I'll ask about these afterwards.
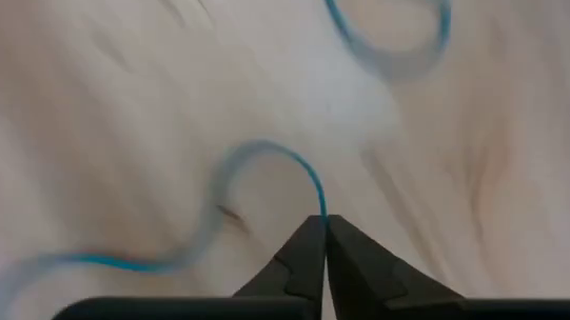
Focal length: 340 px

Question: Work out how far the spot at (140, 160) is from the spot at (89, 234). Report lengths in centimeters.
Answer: About 3.5 centimeters, straight-line.

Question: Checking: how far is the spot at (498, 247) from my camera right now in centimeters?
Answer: About 13.5 centimeters.

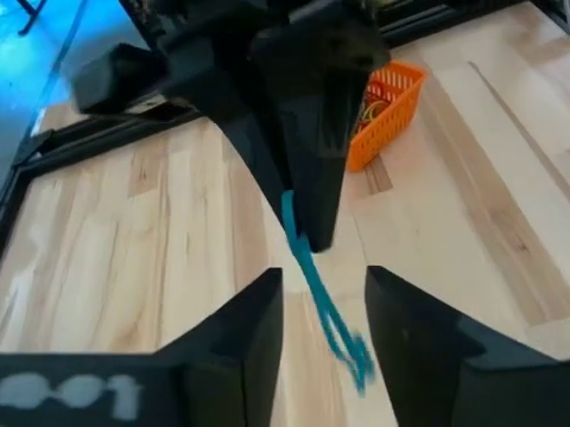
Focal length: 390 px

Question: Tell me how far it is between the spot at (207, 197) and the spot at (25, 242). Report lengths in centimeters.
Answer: That's roughly 26.2 centimeters.

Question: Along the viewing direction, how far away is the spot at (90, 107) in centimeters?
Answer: 15.7 centimeters.

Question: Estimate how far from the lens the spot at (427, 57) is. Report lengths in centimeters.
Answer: 45.7 centimeters, roughly.

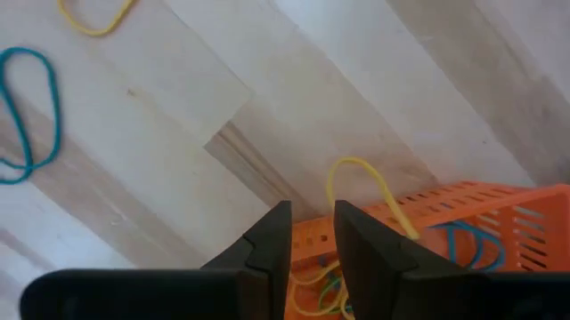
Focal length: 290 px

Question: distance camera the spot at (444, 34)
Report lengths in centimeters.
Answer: Maybe 16.3 centimeters.

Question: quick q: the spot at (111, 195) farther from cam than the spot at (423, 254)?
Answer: Yep.

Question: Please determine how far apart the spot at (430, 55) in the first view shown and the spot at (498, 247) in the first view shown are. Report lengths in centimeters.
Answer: approx 8.2 centimeters

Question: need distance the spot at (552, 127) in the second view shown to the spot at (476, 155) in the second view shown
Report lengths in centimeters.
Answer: Looks like 7.1 centimeters.

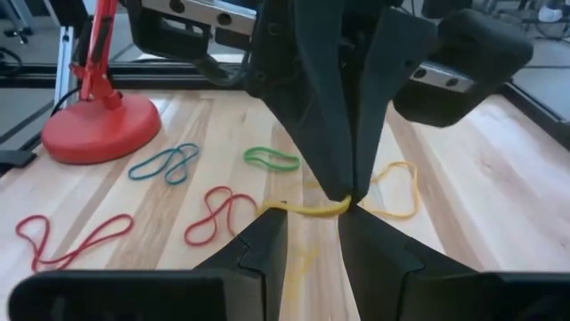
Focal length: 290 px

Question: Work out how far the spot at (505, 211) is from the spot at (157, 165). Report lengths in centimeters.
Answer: Around 40.2 centimeters.

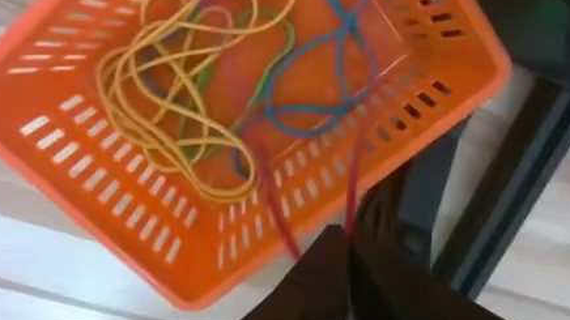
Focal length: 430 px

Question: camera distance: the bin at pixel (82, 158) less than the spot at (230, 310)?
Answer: Yep.

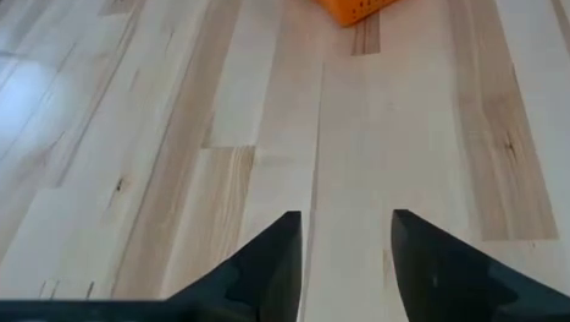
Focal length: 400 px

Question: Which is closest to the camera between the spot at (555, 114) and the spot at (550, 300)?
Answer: The spot at (550, 300) sits closer.

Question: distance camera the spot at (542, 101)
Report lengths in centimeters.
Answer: Somewhere near 23.7 centimeters.

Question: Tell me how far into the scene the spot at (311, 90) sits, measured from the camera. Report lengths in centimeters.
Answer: The camera is 29.7 centimeters from the spot at (311, 90).

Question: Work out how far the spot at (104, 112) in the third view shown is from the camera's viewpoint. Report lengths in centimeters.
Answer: I'd say 16.7 centimeters.

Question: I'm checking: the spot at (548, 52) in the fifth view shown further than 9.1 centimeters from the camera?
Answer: Yep.

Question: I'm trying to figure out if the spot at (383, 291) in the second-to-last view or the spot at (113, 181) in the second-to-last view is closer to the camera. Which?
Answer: Should be the spot at (383, 291) in the second-to-last view.

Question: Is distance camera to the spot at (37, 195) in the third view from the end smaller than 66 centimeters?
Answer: Yep.

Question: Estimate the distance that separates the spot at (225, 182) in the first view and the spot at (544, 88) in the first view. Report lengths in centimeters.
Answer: About 13.3 centimeters apart.

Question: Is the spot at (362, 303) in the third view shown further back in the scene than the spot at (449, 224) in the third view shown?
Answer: Nope.

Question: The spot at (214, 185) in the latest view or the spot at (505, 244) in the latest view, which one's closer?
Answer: Looks like the spot at (505, 244) in the latest view.

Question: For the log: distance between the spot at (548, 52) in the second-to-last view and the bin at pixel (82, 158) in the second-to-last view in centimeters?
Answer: Straight line: 19.4 centimeters.

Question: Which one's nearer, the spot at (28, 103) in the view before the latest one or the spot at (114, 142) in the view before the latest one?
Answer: The spot at (28, 103) in the view before the latest one is the nearer one.

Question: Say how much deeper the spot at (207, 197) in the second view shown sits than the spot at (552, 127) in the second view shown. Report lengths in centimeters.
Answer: 9.3 centimeters, approximately.

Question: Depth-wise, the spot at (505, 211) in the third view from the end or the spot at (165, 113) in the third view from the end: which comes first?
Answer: That would be the spot at (505, 211) in the third view from the end.

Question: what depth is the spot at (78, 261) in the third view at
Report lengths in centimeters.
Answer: About 18.6 centimeters from the camera.

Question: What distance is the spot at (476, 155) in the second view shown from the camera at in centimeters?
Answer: Estimated at 35.6 centimeters.

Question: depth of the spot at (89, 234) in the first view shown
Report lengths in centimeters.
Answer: About 13.2 centimeters from the camera.

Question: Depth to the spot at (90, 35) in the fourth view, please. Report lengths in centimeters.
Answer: It's roughly 38.4 centimeters from the lens.

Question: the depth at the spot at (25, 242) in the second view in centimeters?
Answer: 50.1 centimeters.

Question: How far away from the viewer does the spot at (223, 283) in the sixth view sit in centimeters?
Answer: It's about 6.7 centimeters away.

